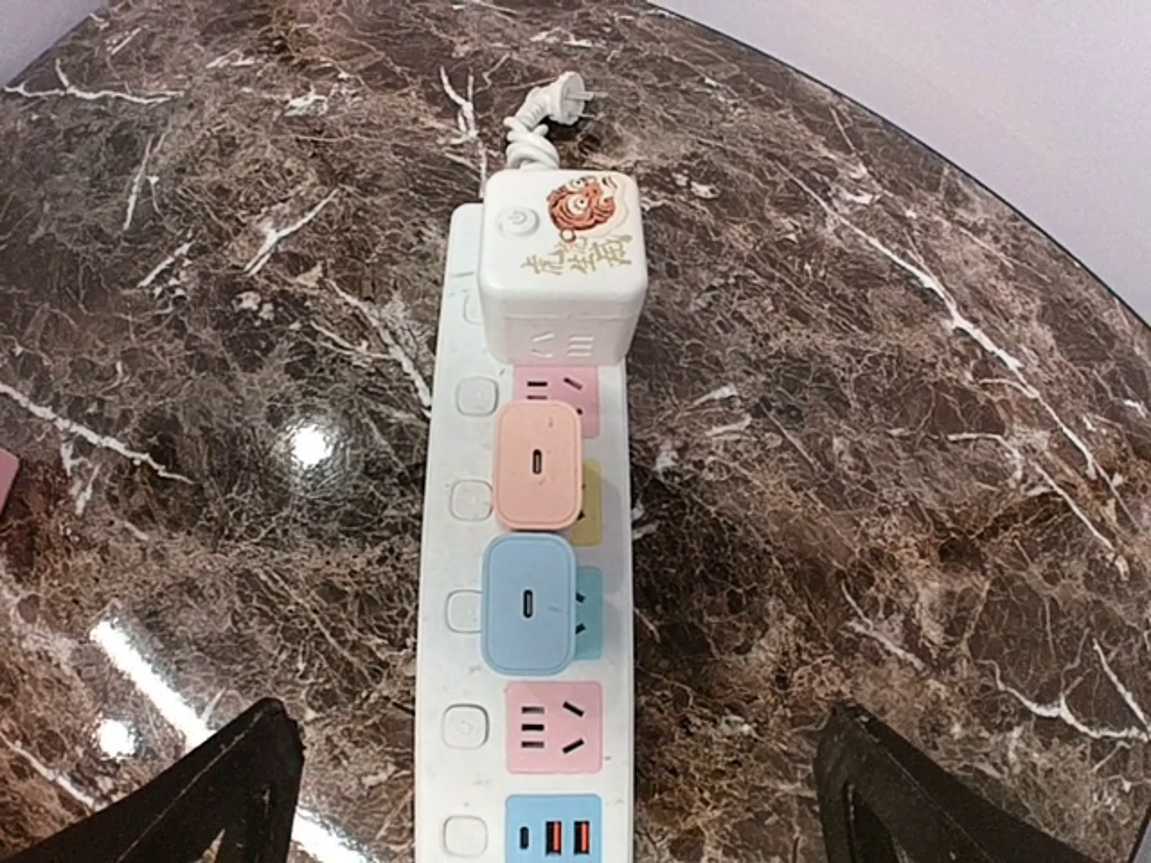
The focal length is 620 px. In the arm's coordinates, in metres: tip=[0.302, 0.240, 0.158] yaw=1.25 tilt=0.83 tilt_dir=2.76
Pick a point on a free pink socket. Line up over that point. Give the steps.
Free pink socket: at (553, 718)
Going straight down, the gripper lands at: (539, 705)
Error right in the picture ≈ 0.005 m
Error up in the picture ≈ -0.005 m
Picture right, in the arm's axes = (cos(yaw), sin(yaw)) = (cos(1.25), sin(1.25)) = (0.315, 0.949)
Picture up, in the arm's axes = (-sin(yaw), cos(yaw)) = (-0.949, 0.315)
Move = error right · picture right + error up · picture up = 0.005 · (0.315, 0.949) + (-0.005) · (-0.949, 0.315) = (0.006, 0.003) m
Goal = tip + move = (0.302, 0.240) + (0.006, 0.003) = (0.308, 0.243) m
Length of the move = √(0.006² + 0.003²) = 0.007 m
Lined up to begin with (within 0.02 m)? 0.007 < 0.02, so yes
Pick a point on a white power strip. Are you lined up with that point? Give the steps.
White power strip: at (473, 804)
Going straight down, the gripper lands at: (539, 705)
Error right in the picture ≈ -0.022 m
Error up in the picture ≈ -0.038 m
Picture right, in the arm's axes = (cos(yaw), sin(yaw)) = (cos(1.25), sin(1.25)) = (0.315, 0.949)
Picture up, in the arm's axes = (-sin(yaw), cos(yaw)) = (-0.949, 0.315)
Move = error right · picture right + error up · picture up = -0.022 · (0.315, 0.949) + (-0.038) · (-0.949, 0.315) = (0.029, -0.033) m
Goal = tip + move = (0.302, 0.240) + (0.029, -0.033) = (0.331, 0.207) m
Length of the move = √(0.029² + (-0.033)²) = 0.044 m
Lined up (within 0.02 m)? 0.044 ≥ 0.02, so no
